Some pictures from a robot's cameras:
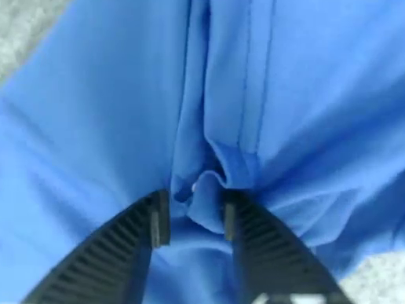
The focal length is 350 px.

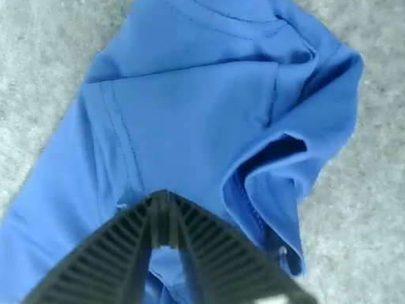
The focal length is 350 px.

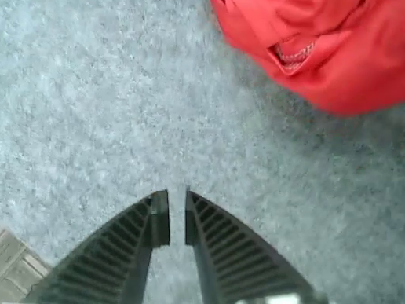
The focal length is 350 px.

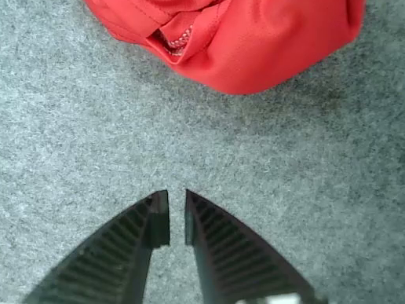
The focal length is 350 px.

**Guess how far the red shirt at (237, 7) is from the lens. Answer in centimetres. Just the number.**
15.3

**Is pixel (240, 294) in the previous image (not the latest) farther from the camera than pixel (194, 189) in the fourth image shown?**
No.

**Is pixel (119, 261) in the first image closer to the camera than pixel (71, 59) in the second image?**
Yes.

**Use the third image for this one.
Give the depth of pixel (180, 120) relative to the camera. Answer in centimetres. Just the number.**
24.2

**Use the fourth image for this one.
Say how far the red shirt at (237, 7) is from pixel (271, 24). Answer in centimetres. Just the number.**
1.7

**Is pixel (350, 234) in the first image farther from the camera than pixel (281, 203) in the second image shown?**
No.

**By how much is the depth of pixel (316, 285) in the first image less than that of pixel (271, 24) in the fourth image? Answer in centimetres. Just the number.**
6.4

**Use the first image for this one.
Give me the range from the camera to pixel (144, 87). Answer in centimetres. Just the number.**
10.5

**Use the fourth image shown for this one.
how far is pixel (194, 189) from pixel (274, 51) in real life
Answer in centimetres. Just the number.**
10.2

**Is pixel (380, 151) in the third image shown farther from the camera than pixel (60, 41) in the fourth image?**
Yes.

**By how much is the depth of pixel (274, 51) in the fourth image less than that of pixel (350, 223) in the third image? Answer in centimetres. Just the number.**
8.5

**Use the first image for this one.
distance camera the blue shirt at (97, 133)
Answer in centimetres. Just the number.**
10.9

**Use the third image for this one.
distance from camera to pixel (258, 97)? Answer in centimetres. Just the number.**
23.6

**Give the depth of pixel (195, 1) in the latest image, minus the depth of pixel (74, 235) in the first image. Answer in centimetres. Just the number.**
4.2

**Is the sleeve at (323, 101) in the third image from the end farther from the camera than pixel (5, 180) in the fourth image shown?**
No.

